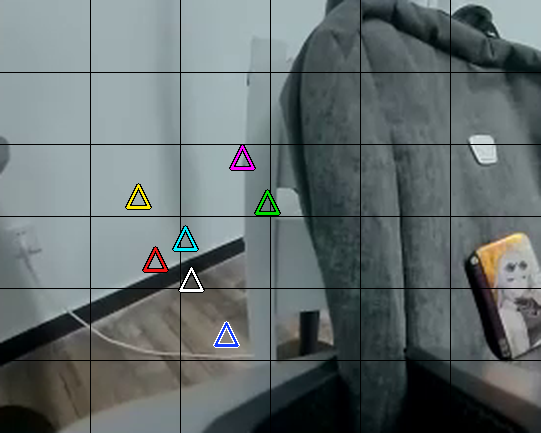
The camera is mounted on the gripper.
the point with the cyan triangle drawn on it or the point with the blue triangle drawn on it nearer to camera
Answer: the point with the blue triangle drawn on it
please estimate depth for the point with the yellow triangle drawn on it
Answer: 1.09 m
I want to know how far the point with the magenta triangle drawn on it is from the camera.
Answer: 1.30 m
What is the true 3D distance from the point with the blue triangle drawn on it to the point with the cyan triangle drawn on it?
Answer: 0.43 m
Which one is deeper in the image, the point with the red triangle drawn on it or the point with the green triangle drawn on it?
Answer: the point with the red triangle drawn on it
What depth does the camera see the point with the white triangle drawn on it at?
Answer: 1.32 m
